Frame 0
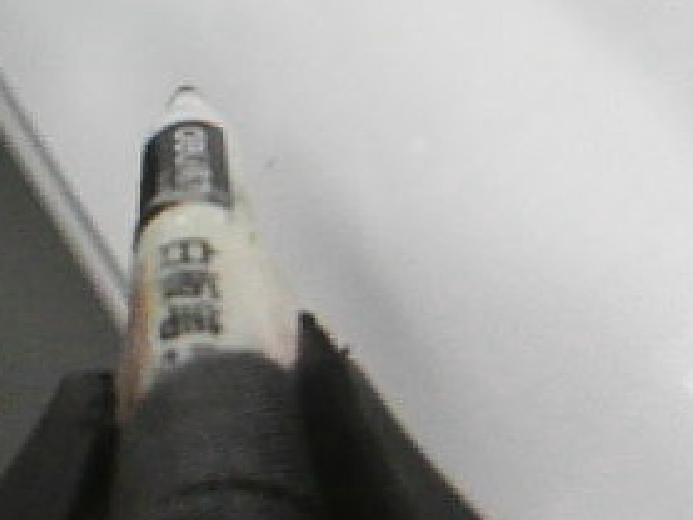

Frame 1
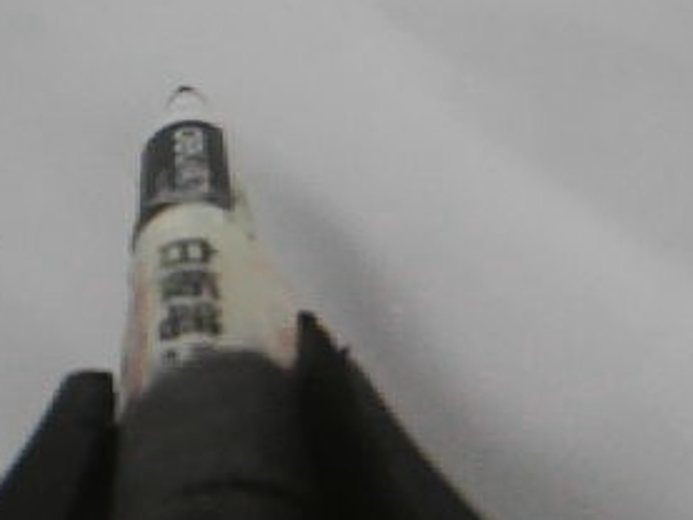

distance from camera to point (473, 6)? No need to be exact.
10 inches, roughly.

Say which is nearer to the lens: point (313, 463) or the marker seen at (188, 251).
The nearer one is point (313, 463).

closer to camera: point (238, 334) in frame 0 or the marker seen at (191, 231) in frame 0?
Looks like point (238, 334) in frame 0.

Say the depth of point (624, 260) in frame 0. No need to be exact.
It's 12 inches away.

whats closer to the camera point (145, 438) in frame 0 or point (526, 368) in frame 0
Point (145, 438) in frame 0 is closest.

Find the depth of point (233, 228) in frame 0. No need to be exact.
6 inches from the camera.

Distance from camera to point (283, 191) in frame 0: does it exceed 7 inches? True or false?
true

